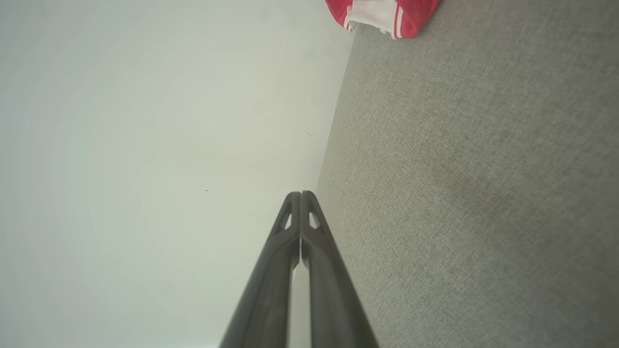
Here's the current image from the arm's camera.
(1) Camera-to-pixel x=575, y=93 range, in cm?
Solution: 10
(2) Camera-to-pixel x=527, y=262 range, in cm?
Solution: 11
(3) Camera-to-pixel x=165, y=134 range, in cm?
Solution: 53
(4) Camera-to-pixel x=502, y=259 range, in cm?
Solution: 12
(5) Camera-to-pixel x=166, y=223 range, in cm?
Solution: 62
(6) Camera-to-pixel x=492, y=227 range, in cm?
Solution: 13
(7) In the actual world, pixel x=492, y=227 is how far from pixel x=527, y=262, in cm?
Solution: 2
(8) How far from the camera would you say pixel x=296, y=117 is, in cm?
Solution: 55
